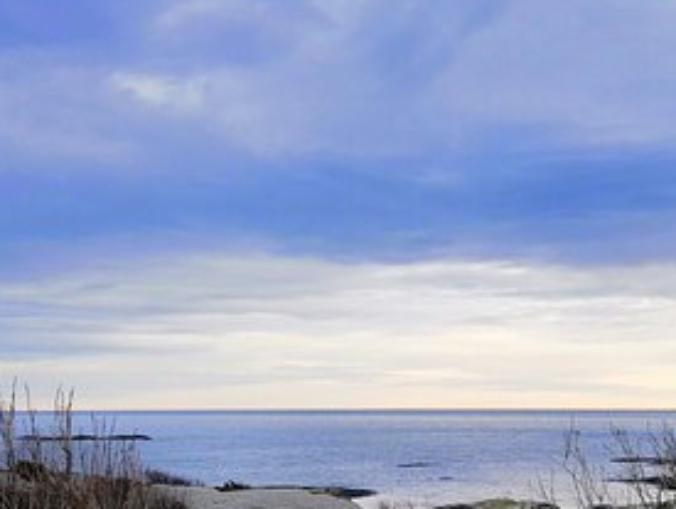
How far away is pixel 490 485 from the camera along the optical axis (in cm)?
4499

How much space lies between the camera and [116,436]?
11.2 m

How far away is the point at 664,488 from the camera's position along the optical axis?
7.63m

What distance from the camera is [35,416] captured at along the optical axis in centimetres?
1004

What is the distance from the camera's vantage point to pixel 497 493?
40.4m

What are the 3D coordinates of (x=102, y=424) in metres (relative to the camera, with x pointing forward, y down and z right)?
(11.28, 1.79, -2.46)

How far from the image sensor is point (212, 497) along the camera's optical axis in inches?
1084

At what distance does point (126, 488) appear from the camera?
449 inches

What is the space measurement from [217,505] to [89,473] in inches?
644

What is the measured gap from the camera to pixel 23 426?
10.7 meters

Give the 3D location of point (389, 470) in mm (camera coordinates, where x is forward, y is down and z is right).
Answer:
(60227, 12392, 2965)

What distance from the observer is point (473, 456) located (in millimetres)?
74279

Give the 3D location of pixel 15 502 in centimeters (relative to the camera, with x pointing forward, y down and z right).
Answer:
(910, 211, -271)
